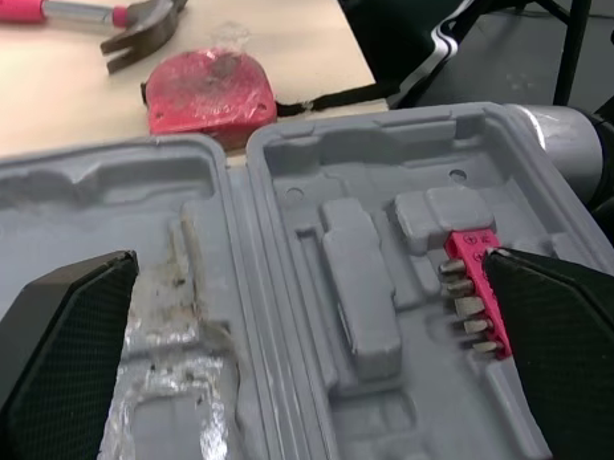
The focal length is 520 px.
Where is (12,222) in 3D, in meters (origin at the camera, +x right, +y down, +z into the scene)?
(-0.120, -0.003, 0.202)

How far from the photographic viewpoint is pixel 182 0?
0.299m

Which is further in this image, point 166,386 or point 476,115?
point 476,115

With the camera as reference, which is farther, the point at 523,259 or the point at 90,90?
the point at 90,90

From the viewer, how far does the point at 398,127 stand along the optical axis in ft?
0.710

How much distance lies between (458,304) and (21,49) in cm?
27.6

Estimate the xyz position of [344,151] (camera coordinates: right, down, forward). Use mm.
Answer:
(15, -33, 219)

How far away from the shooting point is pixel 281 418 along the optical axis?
0.149 m

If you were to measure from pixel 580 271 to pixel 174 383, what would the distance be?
0.423 feet

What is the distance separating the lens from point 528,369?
8.9 centimetres

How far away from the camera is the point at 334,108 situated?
10.51 inches

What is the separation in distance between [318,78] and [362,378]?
7.04 inches

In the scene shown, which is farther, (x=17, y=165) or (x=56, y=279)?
(x=17, y=165)

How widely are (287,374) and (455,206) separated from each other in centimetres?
9.0

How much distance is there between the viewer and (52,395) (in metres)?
0.063

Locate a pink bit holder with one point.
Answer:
(482, 281)

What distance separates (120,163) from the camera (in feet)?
0.662

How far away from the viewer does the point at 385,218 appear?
0.207 meters
